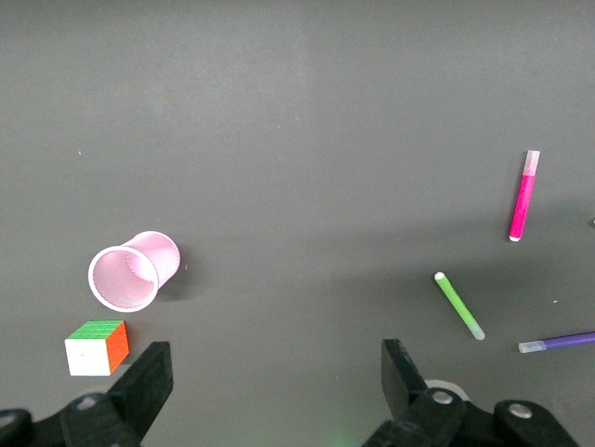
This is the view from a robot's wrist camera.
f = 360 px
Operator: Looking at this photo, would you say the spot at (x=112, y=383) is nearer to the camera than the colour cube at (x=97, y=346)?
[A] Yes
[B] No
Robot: [B]
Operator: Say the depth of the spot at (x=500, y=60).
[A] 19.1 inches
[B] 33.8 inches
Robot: [A]
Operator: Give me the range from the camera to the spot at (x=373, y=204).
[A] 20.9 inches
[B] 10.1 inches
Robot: [A]
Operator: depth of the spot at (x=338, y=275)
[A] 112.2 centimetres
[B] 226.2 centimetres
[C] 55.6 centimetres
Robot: [C]
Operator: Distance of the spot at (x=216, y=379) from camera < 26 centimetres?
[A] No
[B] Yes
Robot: [A]
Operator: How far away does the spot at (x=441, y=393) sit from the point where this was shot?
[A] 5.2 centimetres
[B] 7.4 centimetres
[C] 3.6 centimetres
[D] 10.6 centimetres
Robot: [D]
